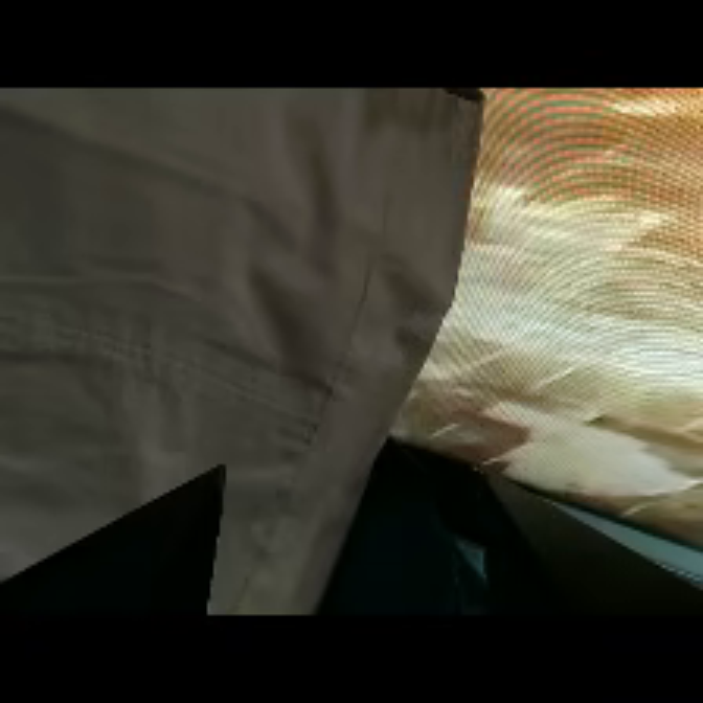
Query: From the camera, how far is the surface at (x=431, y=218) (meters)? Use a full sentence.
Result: Looking through the camera, the surface at (x=431, y=218) is about 0.22 m away.
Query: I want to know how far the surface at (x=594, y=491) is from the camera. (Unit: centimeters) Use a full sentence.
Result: The camera is separated from the surface at (x=594, y=491) by 24 cm.
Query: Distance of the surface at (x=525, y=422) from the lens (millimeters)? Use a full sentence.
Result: Measured from the camera, the surface at (x=525, y=422) is 242 mm away.
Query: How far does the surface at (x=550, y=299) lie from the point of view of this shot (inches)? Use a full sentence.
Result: Seen from the camera, the surface at (x=550, y=299) lies at a depth of 8 in.
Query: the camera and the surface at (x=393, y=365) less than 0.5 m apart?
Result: Yes
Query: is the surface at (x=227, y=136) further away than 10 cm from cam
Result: Yes
